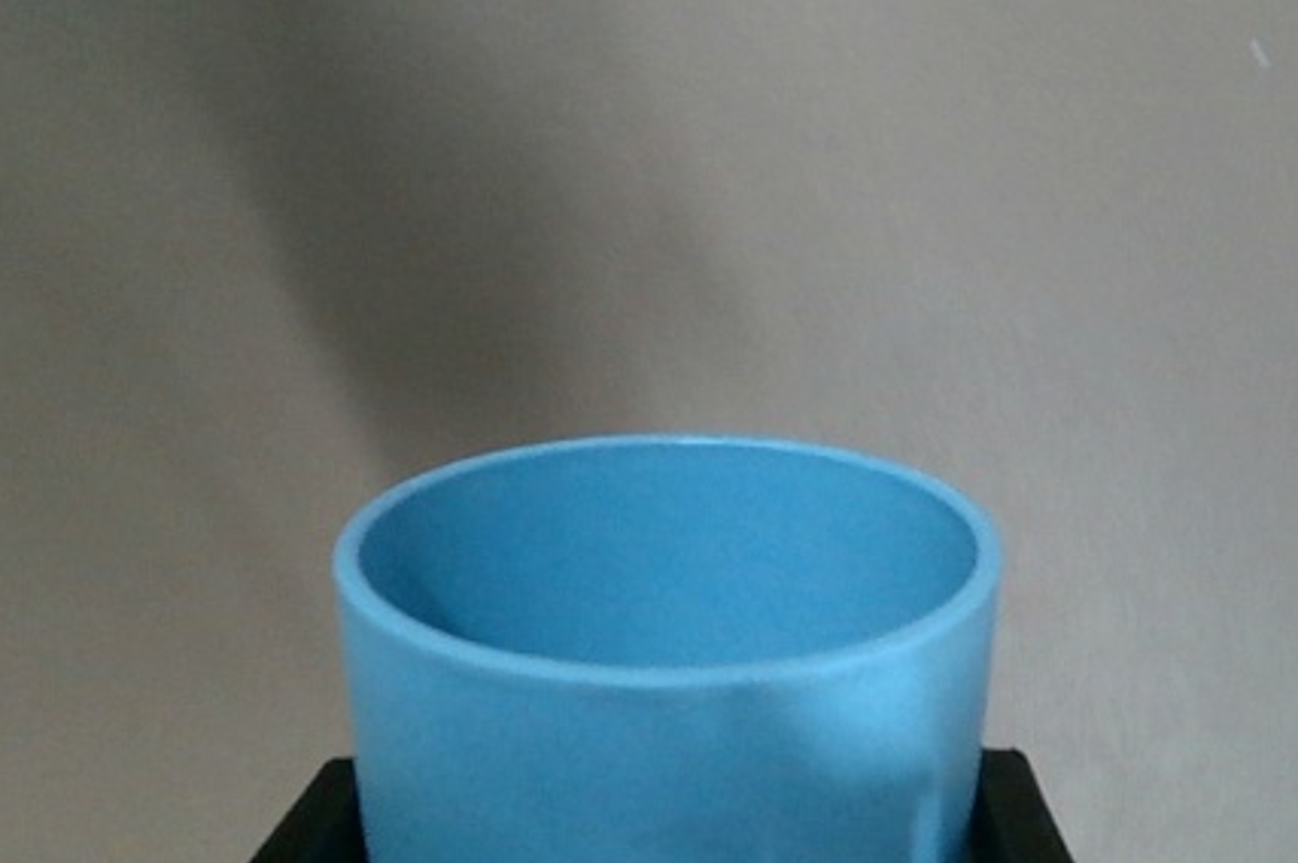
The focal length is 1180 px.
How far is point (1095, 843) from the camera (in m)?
0.335
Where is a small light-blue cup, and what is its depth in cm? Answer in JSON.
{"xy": [752, 831], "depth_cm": 12.0}
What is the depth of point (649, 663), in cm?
18.6
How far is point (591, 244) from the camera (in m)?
0.317
